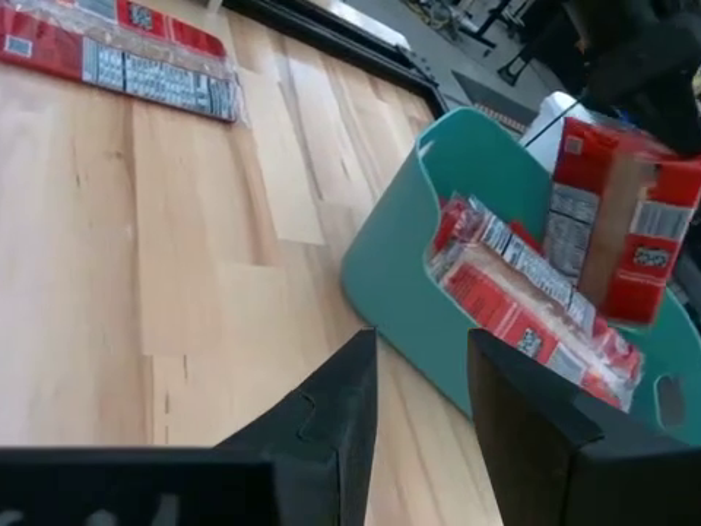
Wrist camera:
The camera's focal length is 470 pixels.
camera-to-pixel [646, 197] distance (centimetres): 30
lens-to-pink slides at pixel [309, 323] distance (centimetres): not in view
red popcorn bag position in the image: [636, 219]
